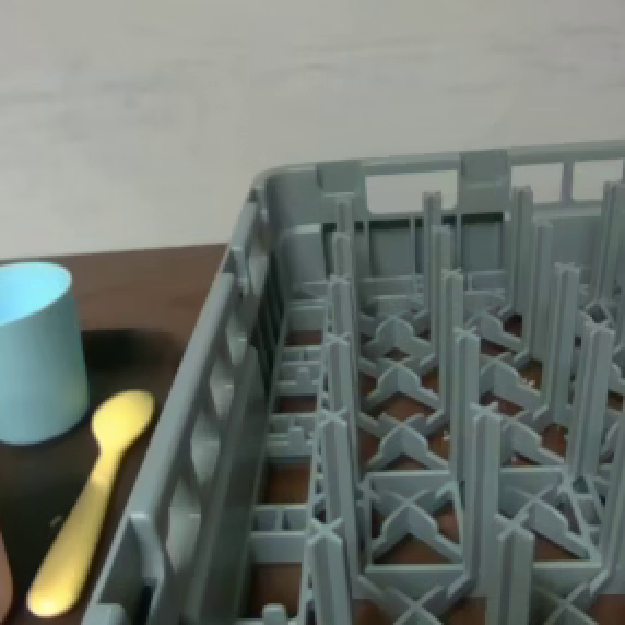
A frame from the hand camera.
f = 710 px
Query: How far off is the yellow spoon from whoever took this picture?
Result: 30.2 cm.
